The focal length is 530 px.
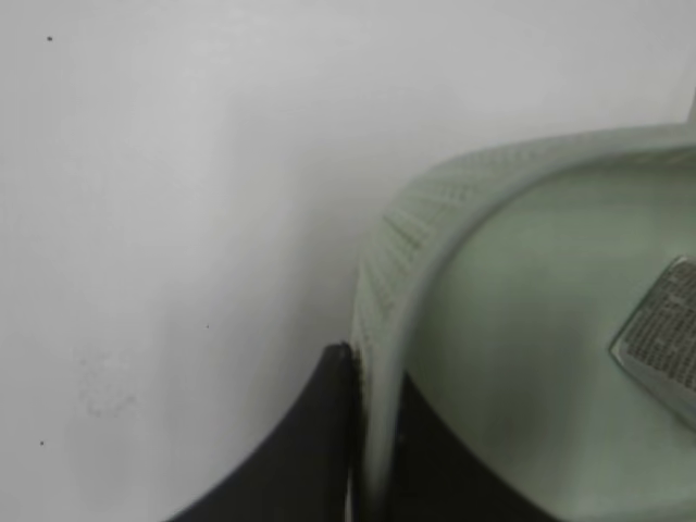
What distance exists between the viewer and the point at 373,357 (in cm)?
11.0

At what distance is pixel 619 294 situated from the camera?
18.3cm

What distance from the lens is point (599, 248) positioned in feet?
0.588

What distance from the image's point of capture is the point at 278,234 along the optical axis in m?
0.187

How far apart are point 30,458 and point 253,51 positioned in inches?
6.36

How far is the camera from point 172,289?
186 millimetres

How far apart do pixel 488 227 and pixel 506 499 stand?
114 mm

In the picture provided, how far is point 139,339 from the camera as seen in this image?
0.616ft

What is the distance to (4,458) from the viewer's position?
190 mm

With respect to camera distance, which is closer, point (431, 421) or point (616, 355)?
point (431, 421)

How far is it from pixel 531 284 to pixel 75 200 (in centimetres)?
15.1

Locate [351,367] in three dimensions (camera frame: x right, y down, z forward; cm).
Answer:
(0.1, 2.5, 10.8)

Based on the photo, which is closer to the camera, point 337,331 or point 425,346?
point 425,346

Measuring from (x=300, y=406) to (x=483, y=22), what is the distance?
14.8cm

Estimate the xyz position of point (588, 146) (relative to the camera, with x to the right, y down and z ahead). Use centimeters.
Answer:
(8.2, -3.3, 18.4)

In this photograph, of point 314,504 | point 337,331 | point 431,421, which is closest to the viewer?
point 314,504

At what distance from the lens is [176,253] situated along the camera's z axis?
184 millimetres
